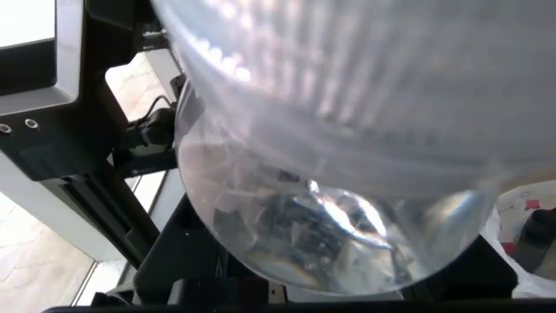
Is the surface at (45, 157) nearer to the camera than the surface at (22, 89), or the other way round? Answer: surface at (22, 89)
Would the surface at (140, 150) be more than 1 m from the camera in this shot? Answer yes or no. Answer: no
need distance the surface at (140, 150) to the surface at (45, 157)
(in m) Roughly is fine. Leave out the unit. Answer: 0.47
